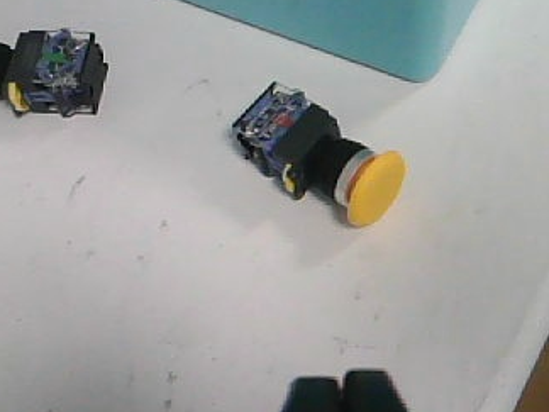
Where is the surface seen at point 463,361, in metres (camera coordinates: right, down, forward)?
(0.079, 0.065, 0.346)

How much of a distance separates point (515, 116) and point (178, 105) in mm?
171

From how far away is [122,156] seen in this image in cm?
42.2

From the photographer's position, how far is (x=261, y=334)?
0.367 m

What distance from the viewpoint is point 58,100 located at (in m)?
0.428

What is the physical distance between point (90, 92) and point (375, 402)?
0.357 m

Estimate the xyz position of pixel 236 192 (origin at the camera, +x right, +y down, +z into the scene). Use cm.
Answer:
(-1.8, -0.7, 40.2)

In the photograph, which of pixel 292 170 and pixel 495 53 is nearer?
pixel 292 170

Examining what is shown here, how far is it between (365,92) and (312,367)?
143mm

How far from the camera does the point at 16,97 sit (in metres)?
0.426

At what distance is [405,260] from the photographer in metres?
0.371

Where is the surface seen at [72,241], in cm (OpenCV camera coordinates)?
(-9.4, 1.6, 40.4)

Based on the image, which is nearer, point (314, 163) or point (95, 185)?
point (314, 163)

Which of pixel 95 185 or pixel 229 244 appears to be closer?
pixel 229 244

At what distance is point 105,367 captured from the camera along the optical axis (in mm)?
372

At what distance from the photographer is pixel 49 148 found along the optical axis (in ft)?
1.418

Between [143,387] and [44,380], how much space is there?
0.142ft

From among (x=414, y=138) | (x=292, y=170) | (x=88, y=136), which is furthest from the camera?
(x=88, y=136)

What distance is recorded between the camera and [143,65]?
1.470ft

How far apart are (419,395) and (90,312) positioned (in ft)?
0.495

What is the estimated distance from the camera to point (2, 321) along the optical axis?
1.280 feet

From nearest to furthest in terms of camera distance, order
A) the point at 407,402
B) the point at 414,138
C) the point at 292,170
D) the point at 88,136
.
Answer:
the point at 407,402 < the point at 292,170 < the point at 414,138 < the point at 88,136

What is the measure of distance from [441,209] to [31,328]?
19.1 cm
